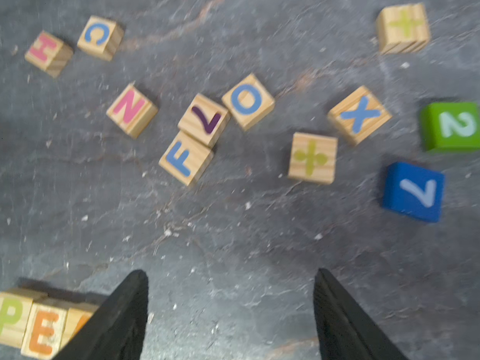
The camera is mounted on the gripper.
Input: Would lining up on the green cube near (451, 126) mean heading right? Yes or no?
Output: yes
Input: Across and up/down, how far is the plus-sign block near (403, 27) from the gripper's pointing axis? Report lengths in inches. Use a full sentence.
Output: To center the plus-sign block near (403, 27) on the tool axis, the gripper moves 5.1 inches right and 2.9 inches up.
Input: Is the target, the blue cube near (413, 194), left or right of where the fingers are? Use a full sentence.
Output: To center on the blue cube near (413, 194), the arm must translate right.
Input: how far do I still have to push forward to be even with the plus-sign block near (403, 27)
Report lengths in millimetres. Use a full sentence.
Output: Along the tool axis, the plus-sign block near (403, 27) sits beyond the tool tip by 151 millimetres.
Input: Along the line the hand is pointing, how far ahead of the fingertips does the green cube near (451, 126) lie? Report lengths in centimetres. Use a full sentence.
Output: Along where the gripper points, the separation between its tips and the green cube near (451, 126) is 9.8 centimetres.
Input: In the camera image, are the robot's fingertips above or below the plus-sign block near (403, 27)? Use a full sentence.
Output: In the camera image, the robot's fingertips are below the plus-sign block near (403, 27).
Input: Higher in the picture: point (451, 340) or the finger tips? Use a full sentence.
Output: The finger tips are higher in the picture.
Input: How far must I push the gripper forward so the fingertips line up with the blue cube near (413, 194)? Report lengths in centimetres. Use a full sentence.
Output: The blue cube near (413, 194) lies ahead of the gripper tips, along the gripper axis, by 7.4 centimetres.
